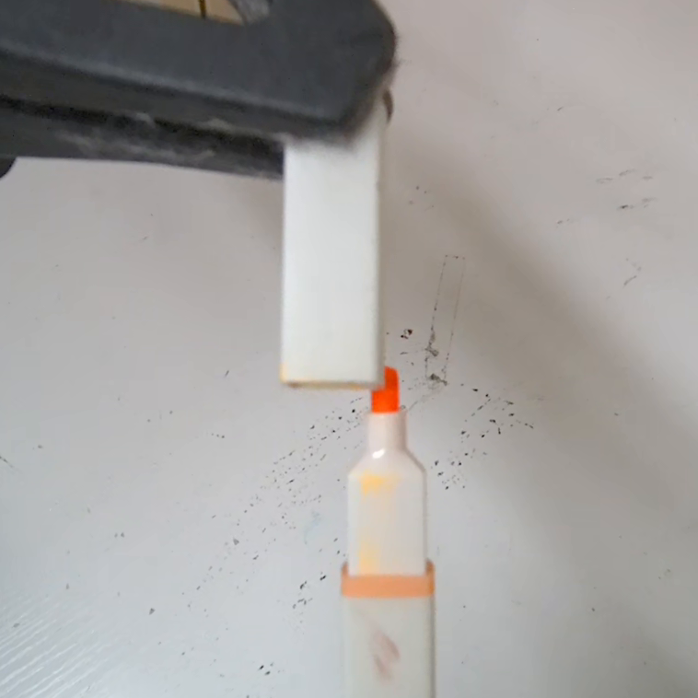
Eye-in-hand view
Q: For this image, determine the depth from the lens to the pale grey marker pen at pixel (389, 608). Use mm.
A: 82 mm, roughly.
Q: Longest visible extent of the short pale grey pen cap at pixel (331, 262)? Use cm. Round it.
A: Estimated 3 cm.
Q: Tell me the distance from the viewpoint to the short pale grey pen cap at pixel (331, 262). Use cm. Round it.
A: Estimated at 8 cm.
